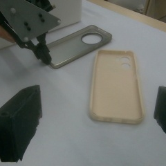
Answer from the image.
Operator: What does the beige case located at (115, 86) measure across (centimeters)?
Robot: 8.3
